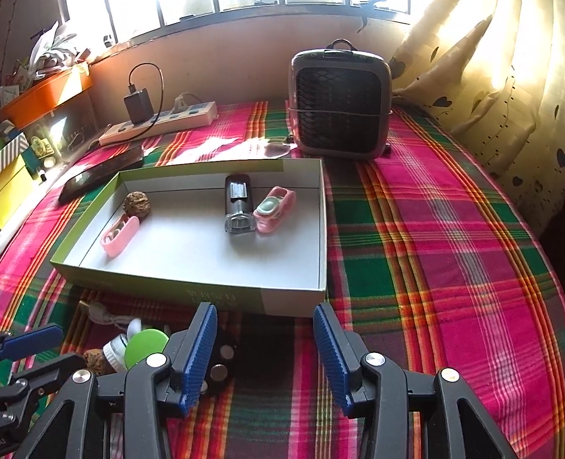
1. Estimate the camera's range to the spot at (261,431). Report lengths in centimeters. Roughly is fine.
12cm.
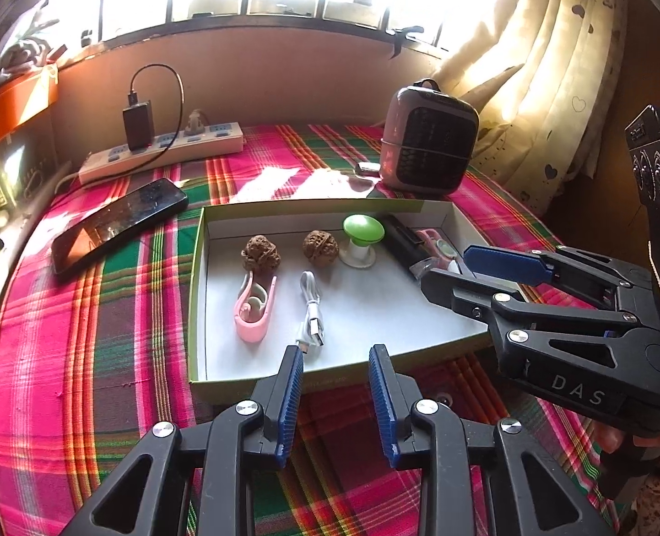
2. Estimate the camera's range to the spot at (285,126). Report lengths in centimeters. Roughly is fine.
47cm.
